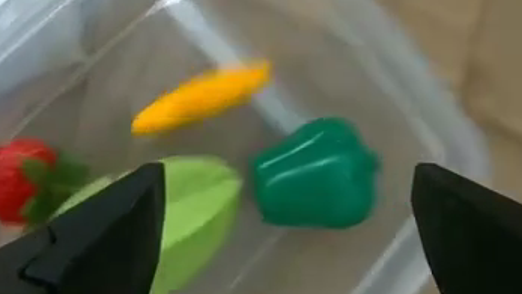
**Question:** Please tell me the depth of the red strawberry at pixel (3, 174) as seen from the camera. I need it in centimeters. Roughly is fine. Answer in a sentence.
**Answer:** The red strawberry at pixel (3, 174) lies at roughly 17 cm from the camera.

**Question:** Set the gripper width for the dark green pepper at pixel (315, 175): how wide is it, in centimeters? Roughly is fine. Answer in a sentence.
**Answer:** The estimated width of the dark green pepper at pixel (315, 175) is 6 cm.

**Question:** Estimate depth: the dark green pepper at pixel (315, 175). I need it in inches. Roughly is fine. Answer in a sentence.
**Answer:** The depth of the dark green pepper at pixel (315, 175) is 8 in.

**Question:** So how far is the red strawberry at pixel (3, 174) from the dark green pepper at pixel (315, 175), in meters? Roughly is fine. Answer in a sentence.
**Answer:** The red strawberry at pixel (3, 174) and the dark green pepper at pixel (315, 175) sit about 0.12 m from each other.

